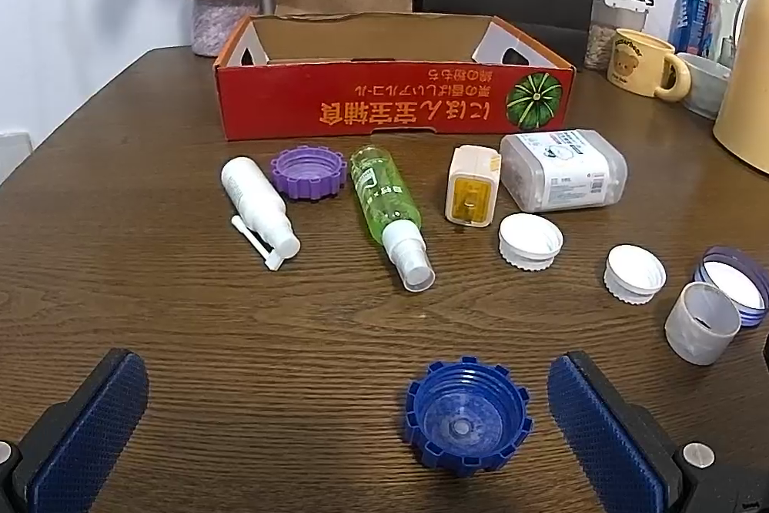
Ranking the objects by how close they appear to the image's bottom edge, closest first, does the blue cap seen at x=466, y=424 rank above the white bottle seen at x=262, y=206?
Yes.
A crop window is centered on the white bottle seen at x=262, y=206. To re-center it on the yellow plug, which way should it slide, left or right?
Right.
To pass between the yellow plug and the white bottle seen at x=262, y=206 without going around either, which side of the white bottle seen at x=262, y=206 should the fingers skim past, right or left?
Right.
